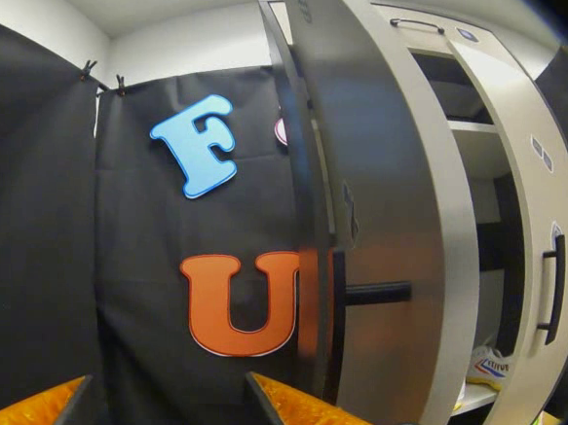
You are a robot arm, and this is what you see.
<question>Hey, which is nearer the camera, the surface at (170, 30) or the surface at (320, 206)? Answer in a sentence.</question>
<answer>From the camera's viewpoint, the closer of the surface at (170, 30) and the surface at (320, 206) is the surface at (320, 206).</answer>
<question>Hey, which is nearer the camera, the surface at (87, 47) or the surface at (132, 154)? Answer in a sentence.</question>
<answer>From the camera's viewpoint, the closer of the surface at (87, 47) and the surface at (132, 154) is the surface at (132, 154).</answer>
<question>Hey, which is nearer the camera, the surface at (100, 289) or the surface at (180, 232)? Answer in a sentence.</question>
<answer>From the camera's viewpoint, the closer of the surface at (100, 289) and the surface at (180, 232) is the surface at (100, 289).</answer>
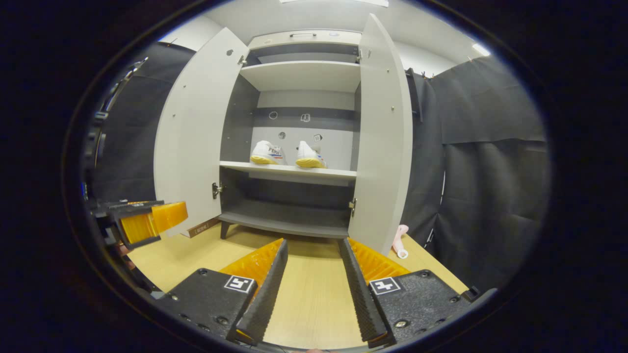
<question>Hey, which is nearer the camera, the surface at (403, 160) or the surface at (244, 228)? Answer in a sentence.</question>
<answer>From the camera's viewpoint, the closer of the surface at (403, 160) and the surface at (244, 228) is the surface at (403, 160).</answer>
<question>Hey, which is nearer the camera, the surface at (301, 105) or the surface at (272, 221)? Answer in a sentence.</question>
<answer>From the camera's viewpoint, the closer of the surface at (301, 105) and the surface at (272, 221) is the surface at (272, 221).</answer>
<question>Hey, which is nearer the camera, the surface at (352, 116) or the surface at (280, 247)? Answer in a sentence.</question>
<answer>From the camera's viewpoint, the closer of the surface at (352, 116) and the surface at (280, 247) is the surface at (280, 247).</answer>
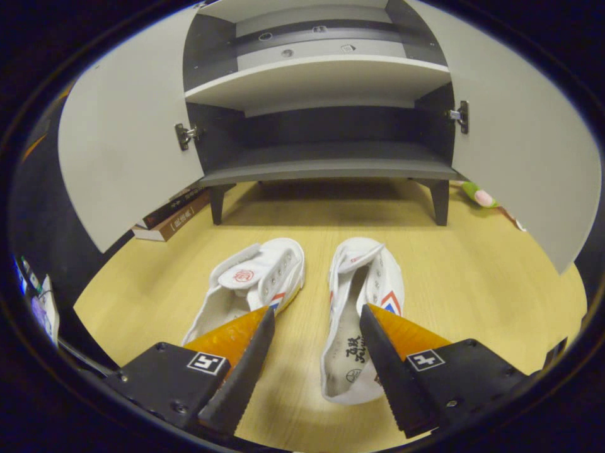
<question>Hey, which is nearer the camera, the surface at (430, 166) or the surface at (213, 322)? Answer in a sentence.</question>
<answer>From the camera's viewpoint, the closer of the surface at (430, 166) and the surface at (213, 322) is the surface at (213, 322).</answer>
<question>Hey, which is nearer the camera, the surface at (455, 346) or the surface at (310, 247)? Answer in a sentence.</question>
<answer>From the camera's viewpoint, the closer of the surface at (455, 346) and the surface at (310, 247) is the surface at (455, 346).</answer>
